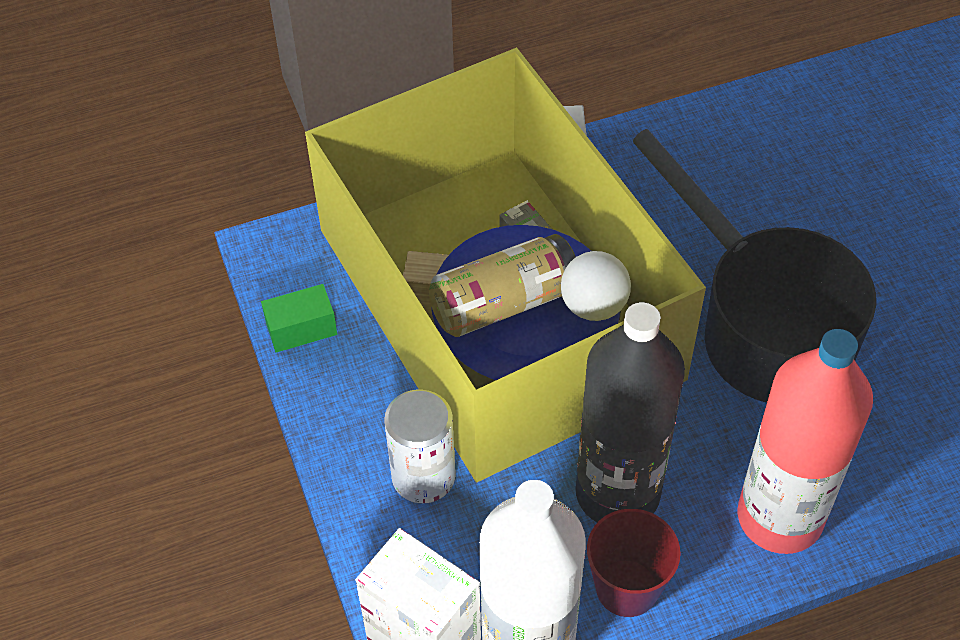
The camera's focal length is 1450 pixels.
Query: Assess if the can at 420,445 is at a larger distance from the camera than the point at 769,334. Write 1 for yes and 0 for no.
Result: 0
Query: Assess if the point at 27,561 is at a larger distance from the camera than the block at 299,318. Write 1 for yes and 0 for no.
Result: 1
Query: Assess if the point at 463,274 is at a larger distance from the camera than the point at 242,75. Write 1 for yes and 0 for no.
Result: 0
Query: Report the depth value at the jar at 500,284. Answer in cm. No need to be exact. Spell it out.
Result: one hundred forty-eight centimetres
Query: Of the two, the point at 453,289 and the point at 891,209, which is closest to the camera?
Result: the point at 453,289
Query: If I'm looking through this camera, how far away is the ball at 595,286 in cm? No need to be exact. Spell it out.
Result: one hundred forty-five centimetres
